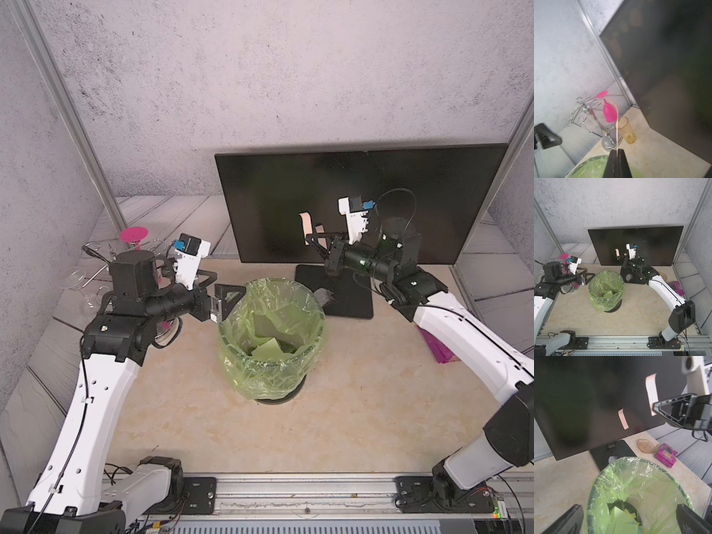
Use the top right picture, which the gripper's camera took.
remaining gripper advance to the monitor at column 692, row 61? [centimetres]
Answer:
5.8 cm
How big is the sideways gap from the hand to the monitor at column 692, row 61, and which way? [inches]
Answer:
3.3 in right
